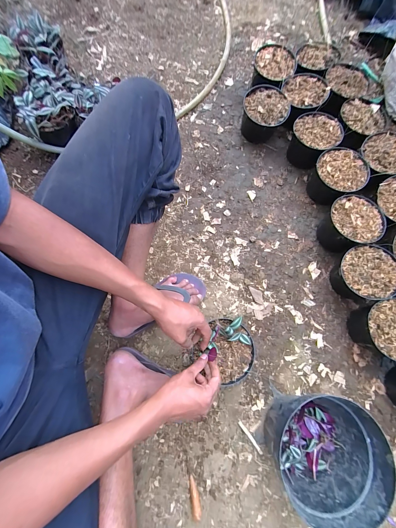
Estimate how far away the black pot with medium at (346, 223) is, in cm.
68.6
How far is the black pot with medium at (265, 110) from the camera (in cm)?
79.2
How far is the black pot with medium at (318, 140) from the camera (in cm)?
76.5
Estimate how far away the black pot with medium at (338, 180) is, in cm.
72.4
